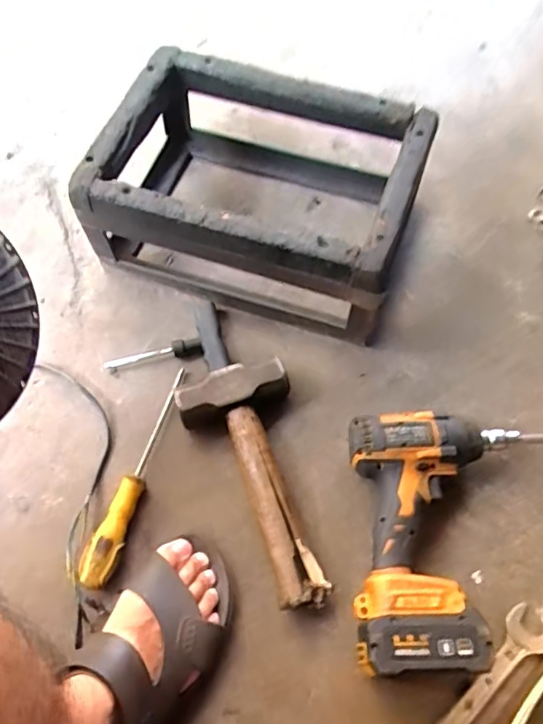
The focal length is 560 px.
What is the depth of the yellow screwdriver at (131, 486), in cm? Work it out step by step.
Edges: (186, 374), (80, 587)
True size across the view ≈ 25.0 cm
Size in pixels = √((186 - 80)² + (587 - 374)²) = 238 px
Distance from the camera = focal length × true size / size in pixels = 560 × 25.0 / 238 = 58.8 cm
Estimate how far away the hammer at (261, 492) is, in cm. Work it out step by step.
Edges: (229, 365), (283, 609)
True size across the view ≈ 25.8 cm
Size in pixels = √((283 - 229)² + (609 - 365)²) = 250 px
Distance from the camera = focal length × true size / size in pixels = 560 × 25.8 / 250 = 57.8 cm
